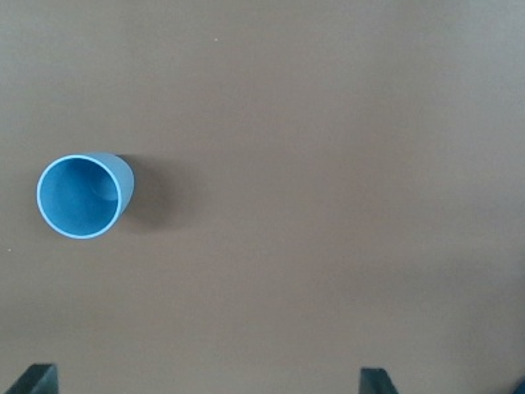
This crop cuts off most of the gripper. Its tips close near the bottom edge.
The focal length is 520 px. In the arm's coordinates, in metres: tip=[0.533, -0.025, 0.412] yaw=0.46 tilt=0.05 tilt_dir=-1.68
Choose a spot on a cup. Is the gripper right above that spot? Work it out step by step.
Cup: pixel (86, 187)
Going straight down, the gripper lands at: (243, 188)
Error right in the picture ≈ -0.173 m
Error up in the picture ≈ 0.003 m
Picture right, in the arm's axes = (cos(yaw), sin(yaw)) = (cos(0.46), sin(0.46)) = (0.896, 0.444)
Picture up, in the arm's axes = (-sin(yaw), cos(yaw)) = (-0.444, 0.896)
Move = error right * picture right + error up * picture up = -0.173 * (0.896, 0.444) + 0.003 * (-0.444, 0.896) = (-0.156, -0.074) m
New position = tip + move = (0.533, -0.025) + (-0.156, -0.074) = (0.377, -0.099) m
Length of the move = sqrt((-0.156)^2 + (-0.074)^2) = 0.173 m
Lined up (within 0.02 m)? 0.173 >= 0.02, so no
